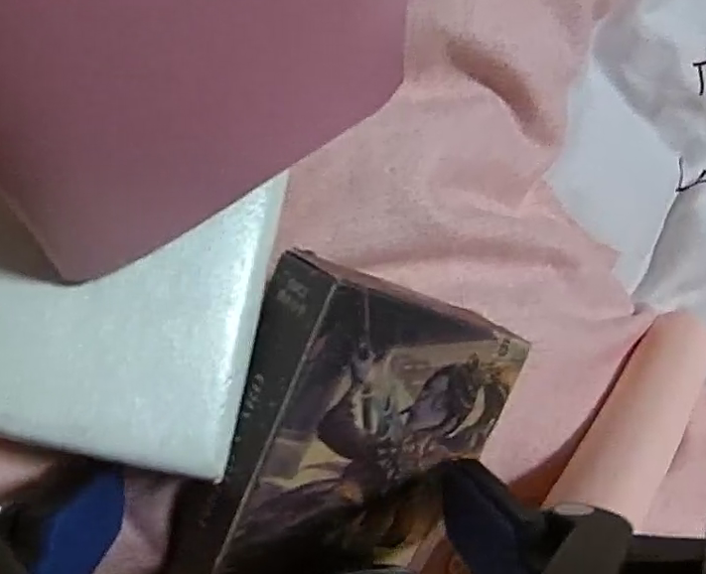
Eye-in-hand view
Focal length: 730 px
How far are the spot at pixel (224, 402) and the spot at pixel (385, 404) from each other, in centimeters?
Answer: 3.2 centimeters.
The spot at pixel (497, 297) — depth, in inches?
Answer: 7.4 inches.
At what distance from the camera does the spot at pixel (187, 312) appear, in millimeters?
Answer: 129 millimeters.
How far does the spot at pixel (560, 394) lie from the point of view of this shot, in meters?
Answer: 0.197 meters.
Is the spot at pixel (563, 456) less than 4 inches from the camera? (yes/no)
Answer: No.
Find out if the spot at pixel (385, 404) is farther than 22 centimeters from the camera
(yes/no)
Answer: No.
